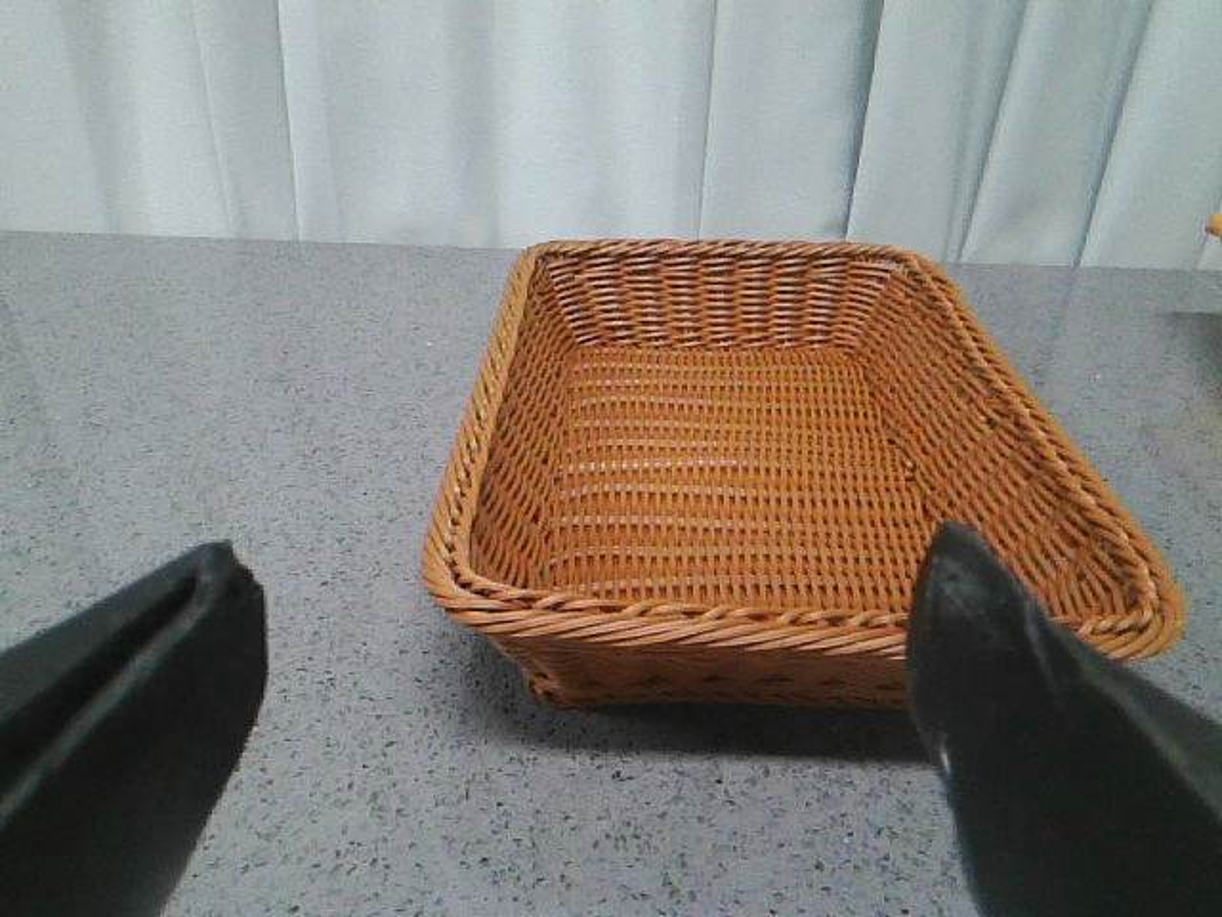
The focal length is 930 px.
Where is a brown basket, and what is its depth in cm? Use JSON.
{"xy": [783, 459], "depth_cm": 46.0}
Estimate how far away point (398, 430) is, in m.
0.493
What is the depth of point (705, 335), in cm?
56.8
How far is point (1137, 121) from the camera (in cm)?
69.2
